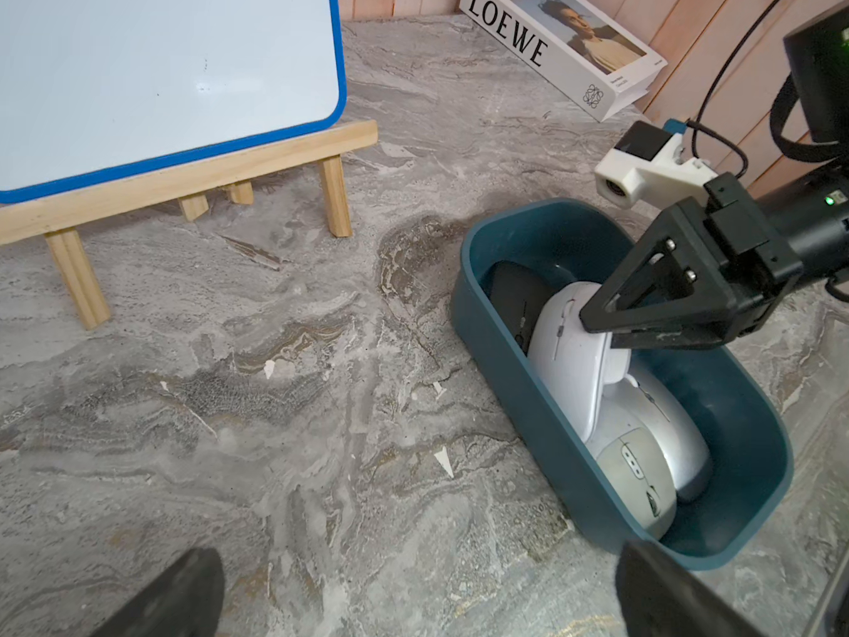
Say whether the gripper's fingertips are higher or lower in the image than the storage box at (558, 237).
The gripper's fingertips are lower in the image.
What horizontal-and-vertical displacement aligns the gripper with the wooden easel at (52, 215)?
Along its own axes, the gripper should go toward the wooden easel at (52, 215) by 17.5 cm left and 3.8 cm up.
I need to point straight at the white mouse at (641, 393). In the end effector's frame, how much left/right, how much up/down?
The alignment correction needed for the white mouse at (641, 393) in the gripper's own frame is 16.4 cm right and 10.1 cm down.
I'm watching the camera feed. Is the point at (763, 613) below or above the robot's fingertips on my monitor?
The point at (763, 613) appears below the robot's fingertips in the photo.
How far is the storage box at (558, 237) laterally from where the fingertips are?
I need to move sideways to line up with the storage box at (558, 237), and the move is 12.0 cm right.
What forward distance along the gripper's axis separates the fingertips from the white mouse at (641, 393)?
Moving straight along its axis, the tool tip reaches the level of the white mouse at (641, 393) after 19.4 cm.
